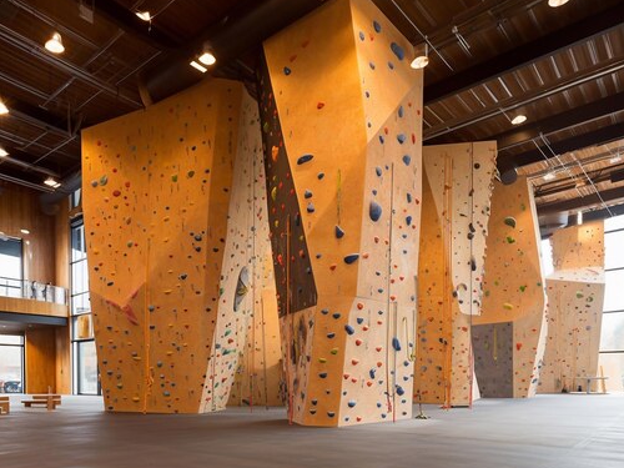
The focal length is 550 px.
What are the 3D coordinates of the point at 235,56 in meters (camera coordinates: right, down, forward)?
(-1.04, -2.39, 7.40)

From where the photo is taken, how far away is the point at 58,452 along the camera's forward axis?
4.55 m

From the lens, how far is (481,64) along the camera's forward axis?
340 inches

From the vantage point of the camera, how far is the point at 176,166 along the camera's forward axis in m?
8.52

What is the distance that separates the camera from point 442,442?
4871 millimetres

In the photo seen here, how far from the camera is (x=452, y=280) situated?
1008 cm

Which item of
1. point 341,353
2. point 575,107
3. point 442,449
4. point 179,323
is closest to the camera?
point 442,449

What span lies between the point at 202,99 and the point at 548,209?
1177 cm

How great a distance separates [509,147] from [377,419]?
7.59 meters

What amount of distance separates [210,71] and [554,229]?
1275 centimetres

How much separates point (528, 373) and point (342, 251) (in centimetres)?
811

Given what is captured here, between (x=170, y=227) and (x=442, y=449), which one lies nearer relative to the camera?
(x=442, y=449)

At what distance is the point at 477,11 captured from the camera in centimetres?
713

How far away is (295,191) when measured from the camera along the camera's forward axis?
252 inches

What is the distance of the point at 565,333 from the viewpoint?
15558 mm

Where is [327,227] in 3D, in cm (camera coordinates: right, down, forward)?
(17, -7, 616)

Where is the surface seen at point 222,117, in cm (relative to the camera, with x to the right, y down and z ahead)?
(-135, -175, 825)

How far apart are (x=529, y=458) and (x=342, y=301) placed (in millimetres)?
2476

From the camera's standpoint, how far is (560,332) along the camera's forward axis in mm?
15632

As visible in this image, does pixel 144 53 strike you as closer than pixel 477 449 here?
No

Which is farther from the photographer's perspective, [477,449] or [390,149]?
[390,149]

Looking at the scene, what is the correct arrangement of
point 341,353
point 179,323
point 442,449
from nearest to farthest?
point 442,449 → point 341,353 → point 179,323

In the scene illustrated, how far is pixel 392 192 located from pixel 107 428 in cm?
431
